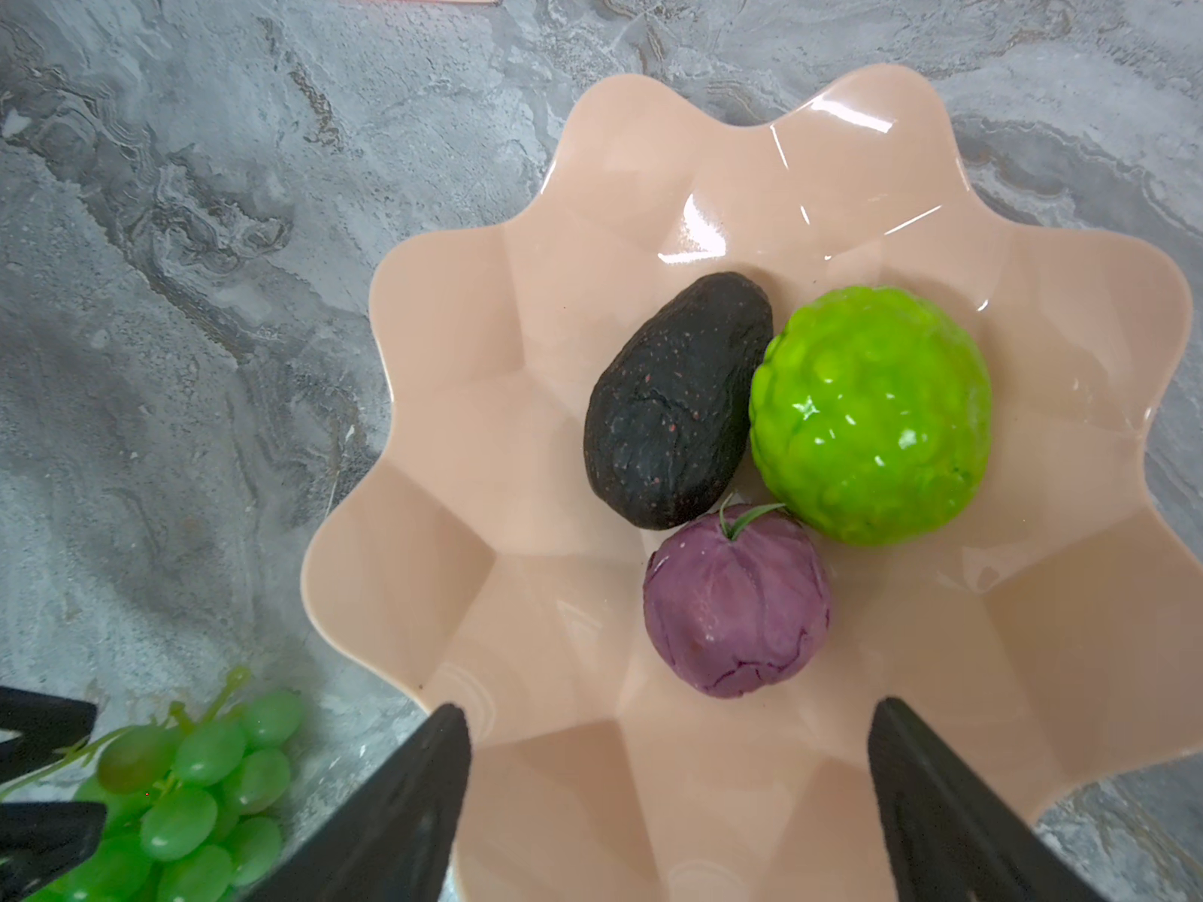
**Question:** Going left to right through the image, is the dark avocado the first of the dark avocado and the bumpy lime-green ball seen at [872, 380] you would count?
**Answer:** yes

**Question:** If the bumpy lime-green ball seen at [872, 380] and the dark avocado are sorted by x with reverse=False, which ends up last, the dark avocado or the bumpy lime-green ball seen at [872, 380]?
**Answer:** the bumpy lime-green ball

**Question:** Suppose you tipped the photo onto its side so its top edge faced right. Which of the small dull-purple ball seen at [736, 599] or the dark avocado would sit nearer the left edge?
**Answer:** the small dull-purple ball

